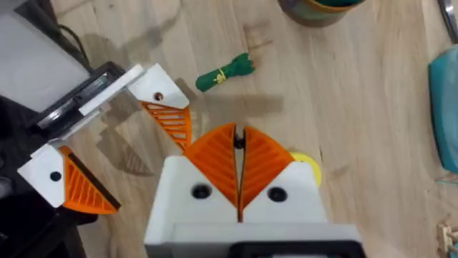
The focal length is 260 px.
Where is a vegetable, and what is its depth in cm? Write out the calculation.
Pixel: (225, 71)
Endpoints: (197, 87), (252, 60)
Size in pixels = √((252 − 197)² + (87 − 60)²) = 61 px
Actual size ≈ 10.1 cm
Depth = focal length × actual size ÷ size in pixels = 260 × 10.1 ÷ 61 = 43.0 cm
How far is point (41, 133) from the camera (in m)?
0.249
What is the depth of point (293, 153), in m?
0.466
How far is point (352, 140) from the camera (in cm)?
48.0
